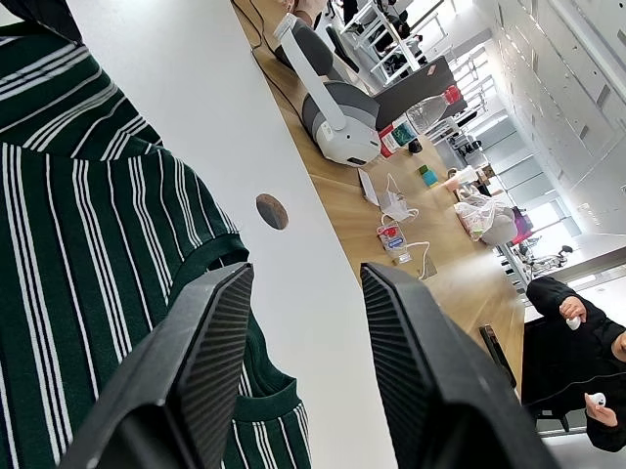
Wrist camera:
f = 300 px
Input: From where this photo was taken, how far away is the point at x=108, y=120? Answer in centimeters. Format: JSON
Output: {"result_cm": 22}
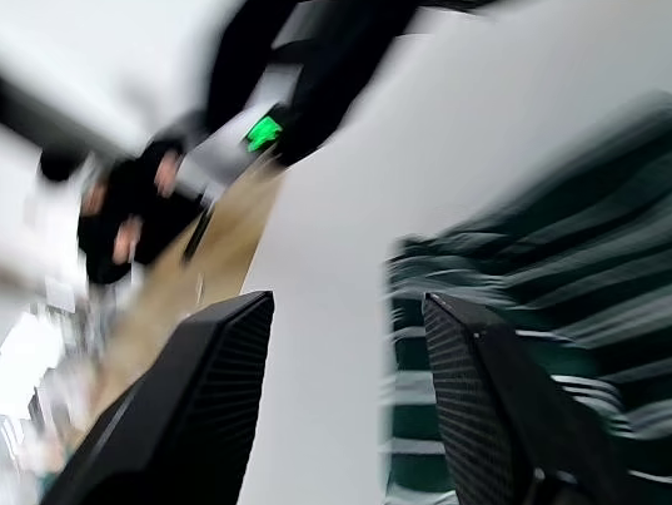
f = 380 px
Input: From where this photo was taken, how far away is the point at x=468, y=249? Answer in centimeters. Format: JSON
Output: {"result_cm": 25}
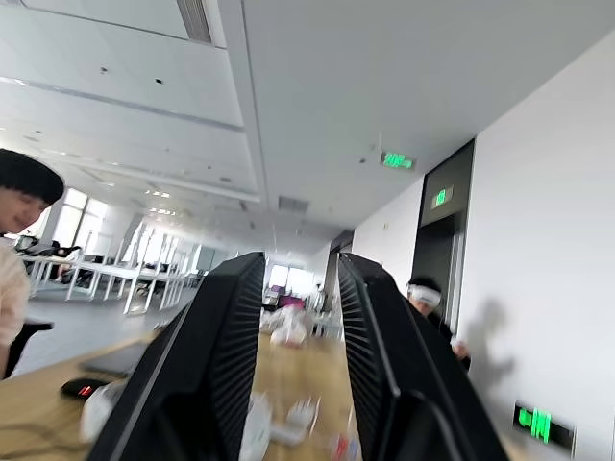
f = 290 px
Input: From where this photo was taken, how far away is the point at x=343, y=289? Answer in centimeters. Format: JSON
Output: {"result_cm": 8}
